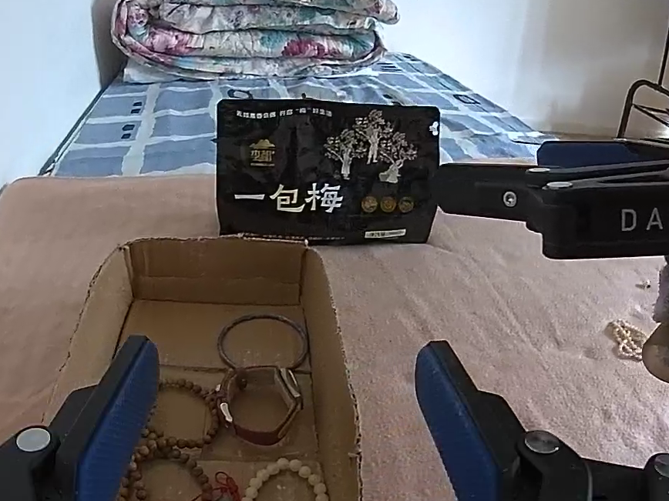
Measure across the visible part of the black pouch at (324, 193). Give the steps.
Actual size ≈ 14.7 cm
Edge pixels: (322, 244), (329, 101)
Size in pixels = √((329 - 322)² + (244 - 101)²) = 143 px
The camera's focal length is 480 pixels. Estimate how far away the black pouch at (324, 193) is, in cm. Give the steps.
Depth = focal length × actual size / size in pixels = 480 × 14.7 / 143 = 49.3 cm
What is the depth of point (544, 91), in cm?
185.4
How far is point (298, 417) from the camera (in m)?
0.309
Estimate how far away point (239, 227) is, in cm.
49.2
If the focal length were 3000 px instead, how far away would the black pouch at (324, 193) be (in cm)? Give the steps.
Depth = focal length × actual size / size in pixels = 3000 × 14.7 / 143 = 308.4 cm
